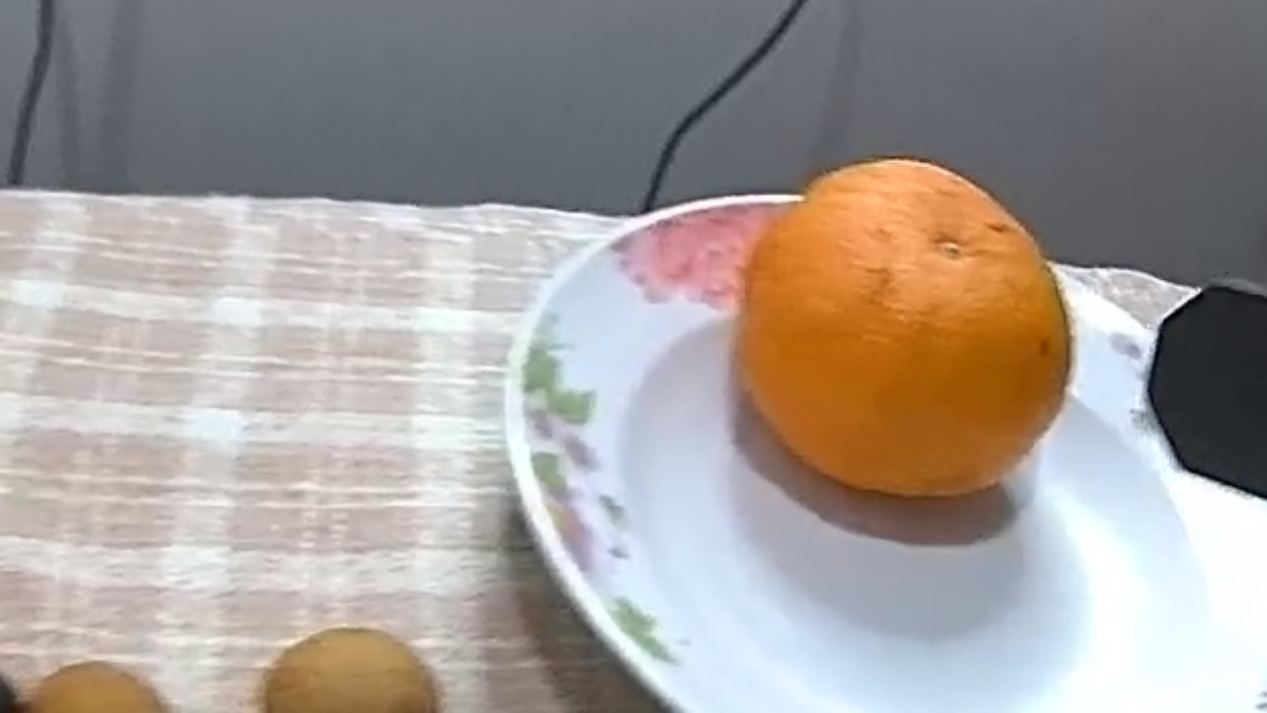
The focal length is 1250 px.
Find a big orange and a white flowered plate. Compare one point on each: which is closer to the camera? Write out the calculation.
Big orange: pixel (904, 323), depth ≈ 23.2 cm
White flowered plate: pixel (1107, 634), depth ≈ 25.7 cm
Depths: 23.2 < 25.7
Answer: big orange
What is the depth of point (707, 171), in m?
0.500
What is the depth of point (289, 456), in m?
0.243
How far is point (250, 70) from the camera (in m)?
0.418
